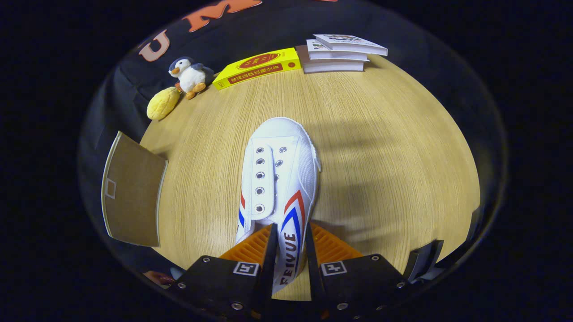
shallower of pixel x=203, y=74 and pixel x=401, y=223	pixel x=401, y=223
pixel x=295, y=194 camera depth (inches)	5.2
Distance (pixel x=295, y=194, pixel x=227, y=123) (inches)	9.1
